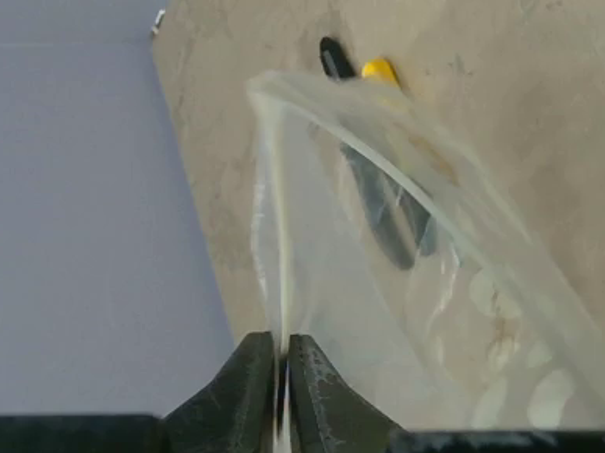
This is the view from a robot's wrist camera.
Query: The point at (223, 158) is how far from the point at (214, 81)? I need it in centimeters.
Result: about 8.0 centimeters
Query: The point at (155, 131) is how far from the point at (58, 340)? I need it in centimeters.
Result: about 28.5 centimeters
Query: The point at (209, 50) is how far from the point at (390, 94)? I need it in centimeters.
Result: about 31.9 centimeters
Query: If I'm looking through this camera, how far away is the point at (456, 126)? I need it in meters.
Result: about 0.395 meters
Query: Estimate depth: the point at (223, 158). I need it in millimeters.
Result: about 711 millimeters
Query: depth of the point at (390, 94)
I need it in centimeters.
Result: about 43.4 centimeters
